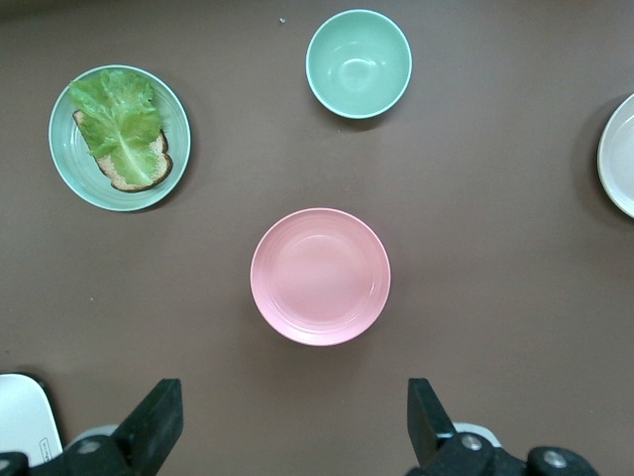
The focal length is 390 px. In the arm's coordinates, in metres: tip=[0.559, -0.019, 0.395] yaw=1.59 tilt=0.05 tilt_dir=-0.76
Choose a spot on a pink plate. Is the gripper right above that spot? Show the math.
Pink plate: at (320, 267)
Going straight down, the gripper lands at: (322, 251)
Offset right in the picture ~ -0.002 m
Offset up in the picture ~ -0.024 m
Picture right, in the arm's axes = (cos(yaw), sin(yaw)) = (cos(1.59), sin(1.59)) = (-0.019, 1.000)
Picture up, in the arm's axes = (-sin(yaw), cos(yaw)) = (-1.000, -0.019)
Move = offset right * picture right + offset up * picture up = -0.002 * (-0.019, 1.000) + (-0.024) * (-1.000, -0.019) = (0.024, -0.002) m
Goal = tip + move = (0.559, -0.019) + (0.024, -0.002) = (0.583, -0.021) m
Distance to move = sqrt(0.024**2 + (-0.002)**2) = 0.024 m
Lined up (within 0.02 m)? 0.024 >= 0.02, so no
